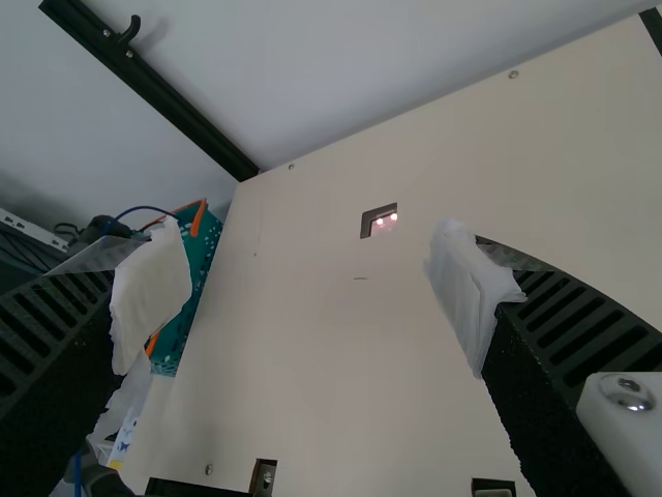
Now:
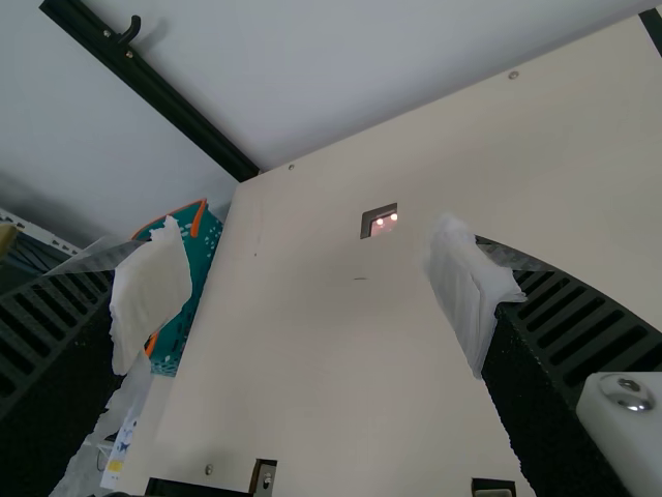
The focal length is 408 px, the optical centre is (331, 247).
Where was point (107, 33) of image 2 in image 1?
[106, 33]
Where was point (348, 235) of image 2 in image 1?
[348, 235]
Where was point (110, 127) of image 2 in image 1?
[109, 127]
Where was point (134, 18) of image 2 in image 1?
[134, 17]
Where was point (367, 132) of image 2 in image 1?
[367, 131]
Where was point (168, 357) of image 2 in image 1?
[167, 357]
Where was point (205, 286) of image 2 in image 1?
[205, 286]
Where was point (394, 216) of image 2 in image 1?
[394, 216]
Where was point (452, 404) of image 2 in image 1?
[452, 404]
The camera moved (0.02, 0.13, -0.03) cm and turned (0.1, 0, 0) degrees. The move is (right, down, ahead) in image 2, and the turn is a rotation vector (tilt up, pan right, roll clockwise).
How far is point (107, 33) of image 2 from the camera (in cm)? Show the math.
Same point in image 1: (106, 33)
Lens distortion: small
Corrected for the turn = (106, 33) rotated by (-0.1, 0, 0) degrees = (106, 34)
Shift in x = 106 − 107 = -1 px, too small to triangulate
Depth ≈ 69.8 cm
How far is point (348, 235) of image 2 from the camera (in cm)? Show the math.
Same point in image 1: (348, 235)
Lens distortion: small
Corrected for the turn = (348, 235) rotated by (-0.1, 0, 0) degrees = (348, 236)
Shift in y = 236 − 235 = 1 px, too small to triangulate
Depth ≈ 64.0 cm
